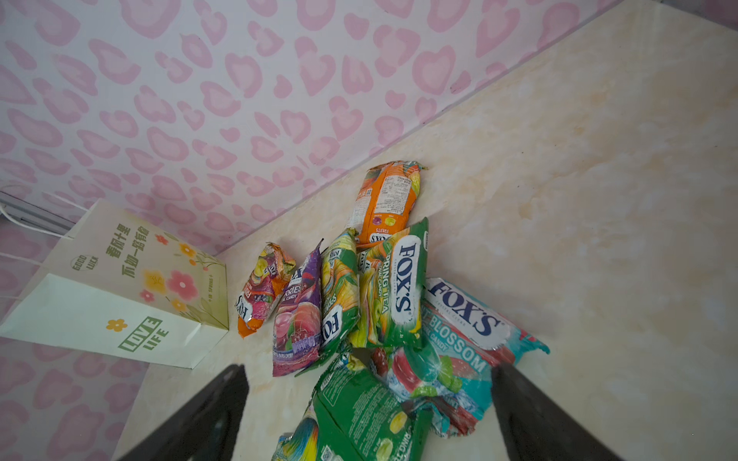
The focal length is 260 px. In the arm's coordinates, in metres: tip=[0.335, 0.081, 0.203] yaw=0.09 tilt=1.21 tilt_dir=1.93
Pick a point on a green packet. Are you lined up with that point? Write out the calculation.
Green packet: at (393, 263)
Spot straight below the gripper: (496, 419)
Error right in the image ~ -0.062 m
Error up in the image ~ 0.139 m
Image right, in the arm's axes = (cos(yaw), sin(yaw)) = (cos(0.09), sin(0.09)) = (0.996, 0.090)
Image up, in the arm's axes = (-sin(yaw), cos(yaw)) = (-0.090, 0.996)
Move = error right * image right + error up * image up = -0.062 * (0.996, 0.090) + 0.139 * (-0.090, 0.996) = (-0.074, 0.133) m
New position = tip + move = (0.335, 0.081) + (-0.074, 0.133) = (0.261, 0.214) m
Distance to move = sqrt((-0.074)**2 + 0.133**2) = 0.152 m
Lined up (within 0.02 m)? 0.152 >= 0.02, so no
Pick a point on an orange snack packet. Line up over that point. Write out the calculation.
Orange snack packet: at (390, 188)
Spot straight below the gripper: (496, 419)
Error right in the image ~ -0.064 m
Error up in the image ~ 0.267 m
Image right, in the arm's axes = (cos(yaw), sin(yaw)) = (cos(0.09), sin(0.09)) = (0.996, 0.090)
Image up, in the arm's axes = (-sin(yaw), cos(yaw)) = (-0.090, 0.996)
Move = error right * image right + error up * image up = -0.064 * (0.996, 0.090) + 0.267 * (-0.090, 0.996) = (-0.088, 0.260) m
New position = tip + move = (0.335, 0.081) + (-0.088, 0.260) = (0.247, 0.341) m
Distance to move = sqrt((-0.088)**2 + 0.260**2) = 0.274 m
Lined up already (within 0.02 m)? 0.274 >= 0.02, so no
